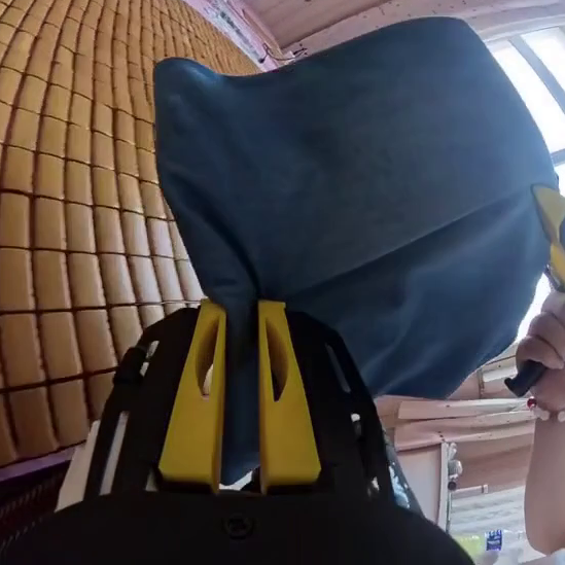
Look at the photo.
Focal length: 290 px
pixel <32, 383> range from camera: 112 mm.
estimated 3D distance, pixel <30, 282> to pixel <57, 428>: 85 mm.
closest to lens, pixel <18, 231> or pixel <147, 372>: Pixel <147, 372>.
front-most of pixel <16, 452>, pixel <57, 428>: Pixel <16, 452>.
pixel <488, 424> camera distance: 1133 mm.
